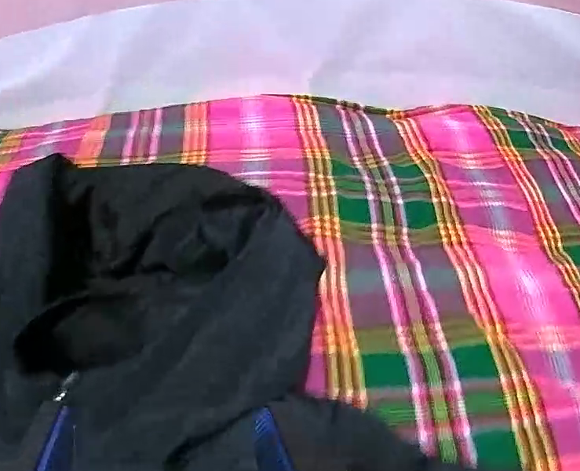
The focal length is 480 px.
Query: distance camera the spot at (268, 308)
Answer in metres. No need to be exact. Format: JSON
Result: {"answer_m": 0.29}
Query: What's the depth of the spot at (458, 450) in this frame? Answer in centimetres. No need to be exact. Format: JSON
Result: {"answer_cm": 30}
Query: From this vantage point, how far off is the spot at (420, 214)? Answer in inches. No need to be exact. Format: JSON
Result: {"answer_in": 19}
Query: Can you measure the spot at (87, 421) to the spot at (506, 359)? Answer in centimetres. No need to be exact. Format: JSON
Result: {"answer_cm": 32}
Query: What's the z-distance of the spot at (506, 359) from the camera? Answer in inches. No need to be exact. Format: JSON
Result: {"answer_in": 14}
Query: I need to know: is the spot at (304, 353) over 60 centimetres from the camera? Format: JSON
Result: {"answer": false}
